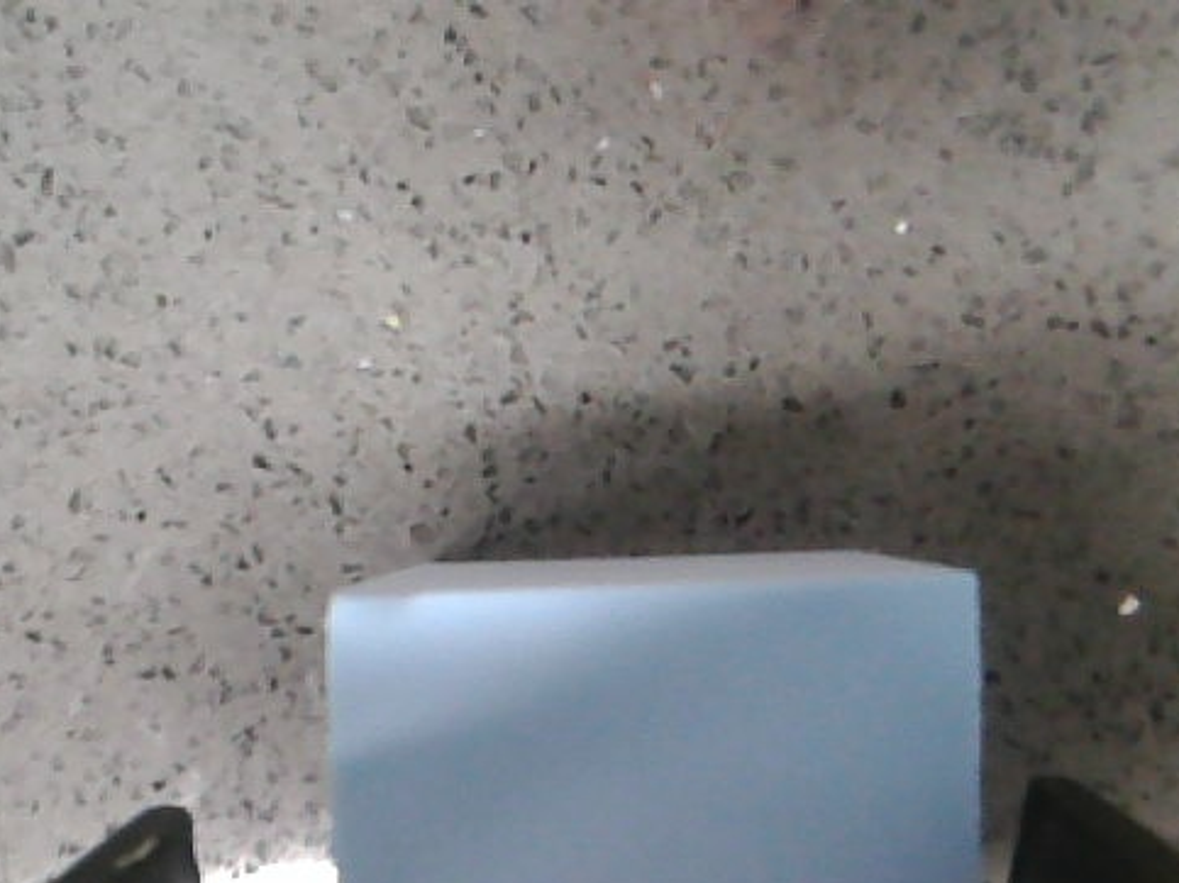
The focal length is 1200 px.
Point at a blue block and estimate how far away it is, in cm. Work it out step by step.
Position in the image: (655, 803)
Opposite edges: (342, 870), (977, 860)
Span in the image = √((977 - 342)² + (870 - 860)²) = 635 px
Physical span ≈ 6.0 cm
Depth = focal length · physical span / span in the image = 1200 · 6.0 / 635 = 11.3 cm
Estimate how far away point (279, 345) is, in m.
0.17
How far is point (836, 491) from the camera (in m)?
0.17
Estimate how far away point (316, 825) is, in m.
0.17
